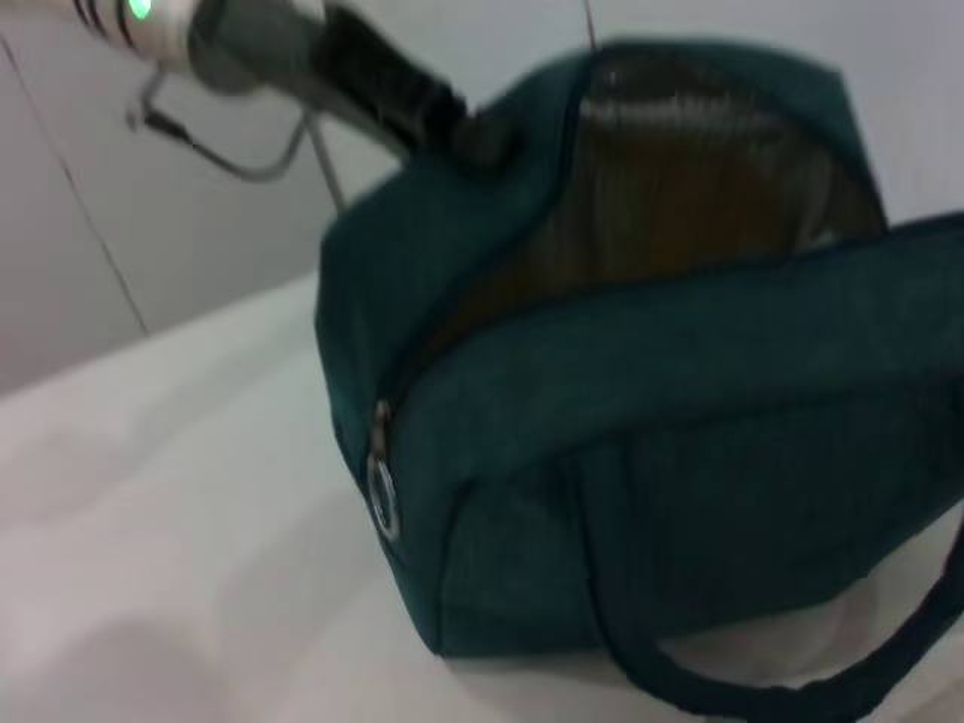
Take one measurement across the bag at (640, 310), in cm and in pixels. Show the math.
True span ≈ 21.5 cm
Edge pixels: (640, 44), (640, 686)
Span in the image = 686 - 44 = 642 px
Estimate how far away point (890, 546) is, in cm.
31.8
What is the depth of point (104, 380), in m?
0.705
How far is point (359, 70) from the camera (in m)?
0.337
